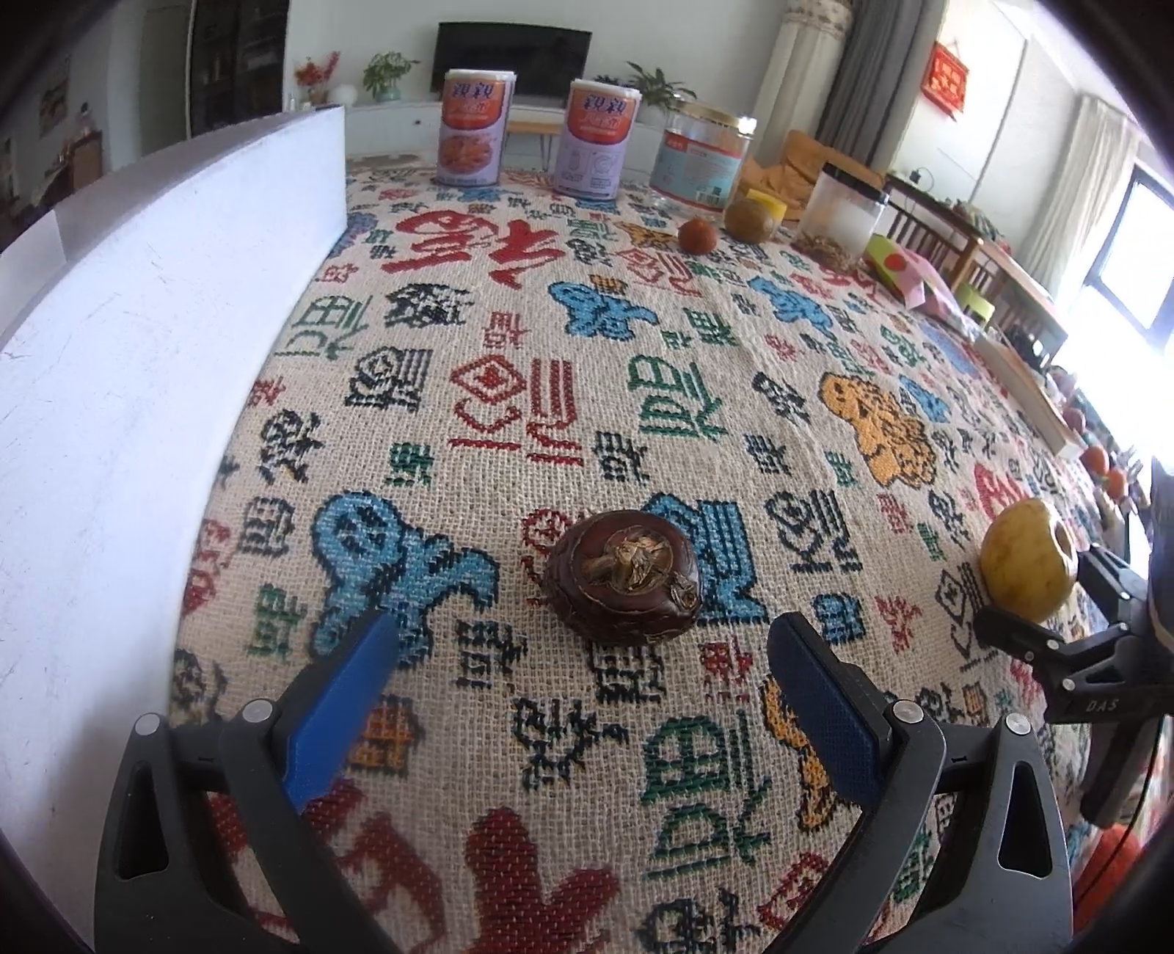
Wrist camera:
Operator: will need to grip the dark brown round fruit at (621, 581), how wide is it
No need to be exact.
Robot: Roughly 4 centimetres.
